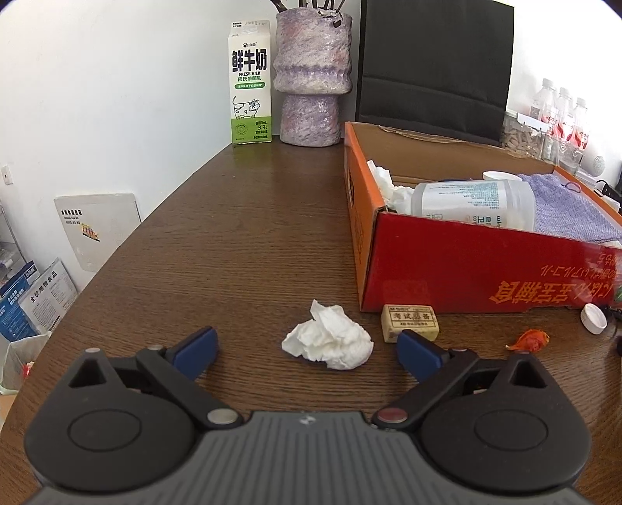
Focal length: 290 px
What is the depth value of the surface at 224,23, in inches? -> Its depth is about 17 in.
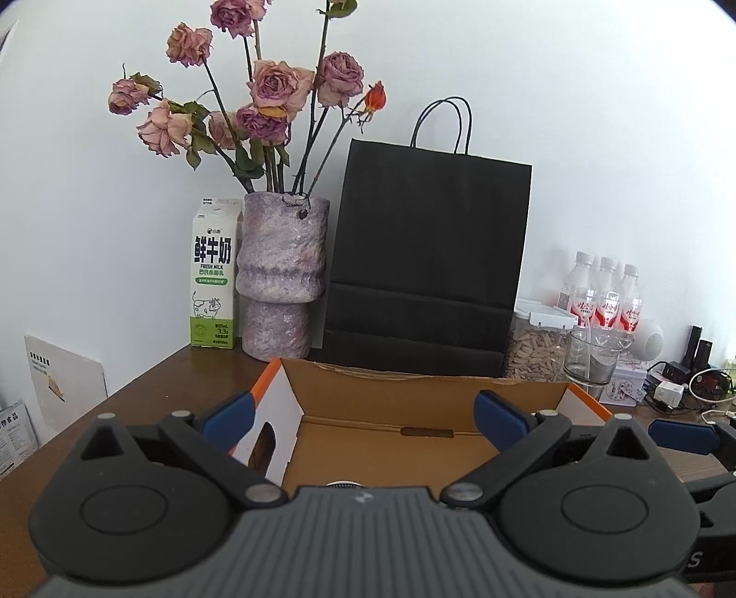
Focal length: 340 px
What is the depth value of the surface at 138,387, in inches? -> Its depth is about 14 in.
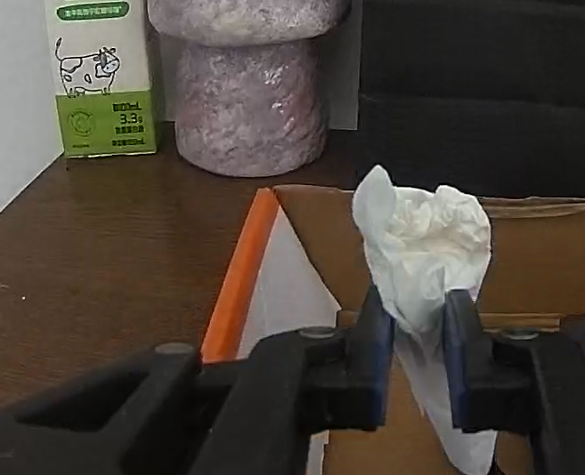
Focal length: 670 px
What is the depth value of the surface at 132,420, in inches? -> Its depth is about 3 in.
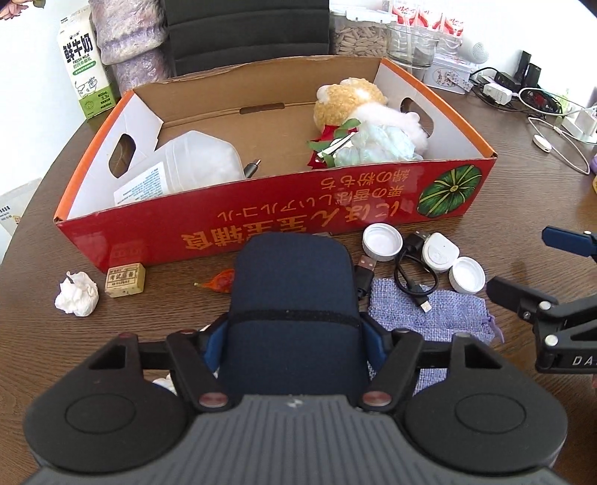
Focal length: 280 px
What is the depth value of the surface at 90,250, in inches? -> Its depth is about 6 in.
